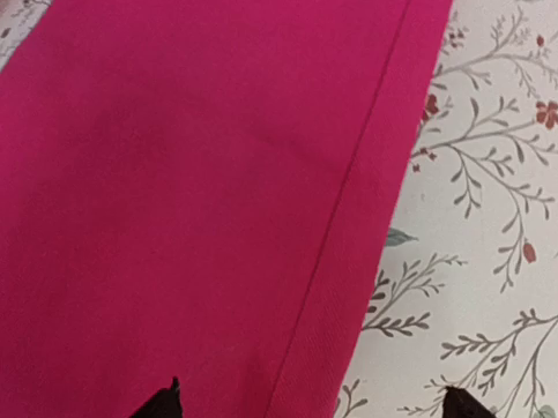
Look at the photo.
I want to know how far the spot at pixel (65, 200) is from the camera. (in cm)
18.4 centimeters
Any idea how far the spot at pixel (421, 156) is from the spot at pixel (248, 343) (cm)?
11.8 centimeters
At what distance from the camera does the spot at pixel (421, 156) appear (cm)?
17.9 centimeters
How far away from the viewer does the spot at pixel (448, 16) sit (cm)?
18.6 centimeters
